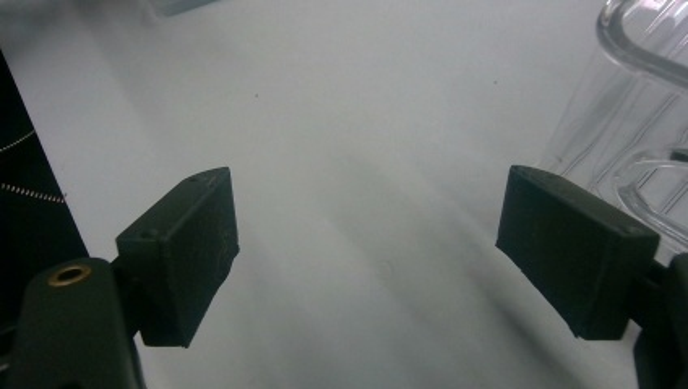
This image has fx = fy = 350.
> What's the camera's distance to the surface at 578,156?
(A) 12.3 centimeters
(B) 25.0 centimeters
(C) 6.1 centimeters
A
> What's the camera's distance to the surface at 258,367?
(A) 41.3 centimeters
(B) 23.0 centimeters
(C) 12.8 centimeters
C
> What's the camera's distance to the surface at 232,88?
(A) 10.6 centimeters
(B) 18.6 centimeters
B
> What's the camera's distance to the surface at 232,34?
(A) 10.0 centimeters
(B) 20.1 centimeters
B
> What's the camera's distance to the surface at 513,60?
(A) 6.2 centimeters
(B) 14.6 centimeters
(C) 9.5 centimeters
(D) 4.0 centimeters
B
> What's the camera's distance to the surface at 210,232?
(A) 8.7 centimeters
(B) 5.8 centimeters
A
